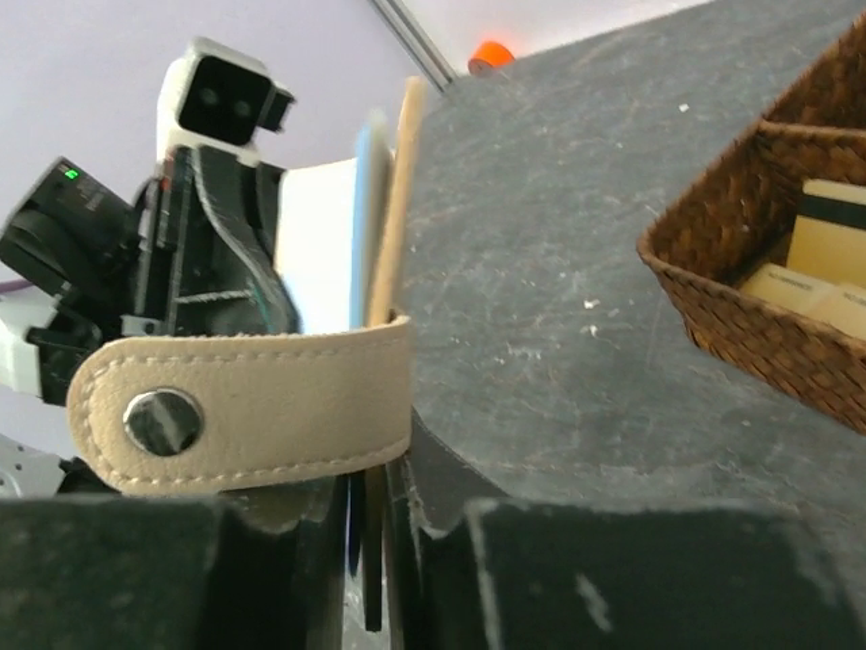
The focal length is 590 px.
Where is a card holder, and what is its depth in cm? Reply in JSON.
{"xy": [264, 409], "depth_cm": 8.0}
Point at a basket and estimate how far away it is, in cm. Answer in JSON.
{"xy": [834, 134], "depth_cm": 26.7}
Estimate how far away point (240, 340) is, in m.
0.078
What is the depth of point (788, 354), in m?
0.251
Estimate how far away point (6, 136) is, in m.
0.705
